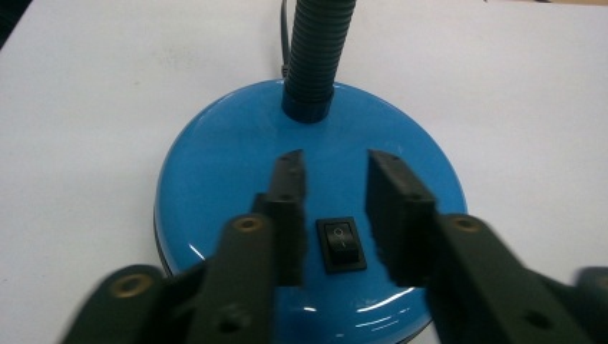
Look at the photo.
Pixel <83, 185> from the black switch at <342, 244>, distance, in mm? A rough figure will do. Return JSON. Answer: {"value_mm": 121}
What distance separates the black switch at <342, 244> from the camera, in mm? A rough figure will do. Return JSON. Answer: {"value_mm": 113}
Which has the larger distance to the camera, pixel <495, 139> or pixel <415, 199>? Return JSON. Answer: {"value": "pixel <495, 139>"}
